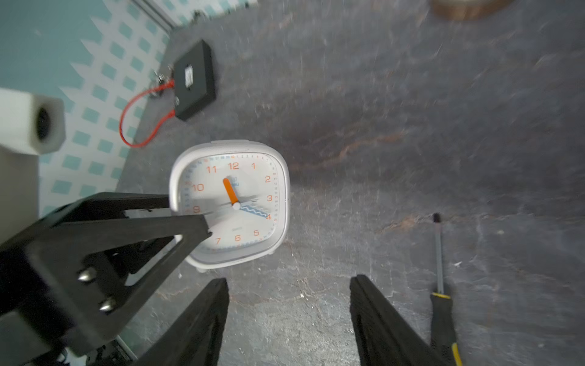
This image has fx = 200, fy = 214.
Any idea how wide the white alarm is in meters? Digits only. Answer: 0.096
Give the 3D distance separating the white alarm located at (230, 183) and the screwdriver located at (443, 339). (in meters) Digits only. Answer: 0.232
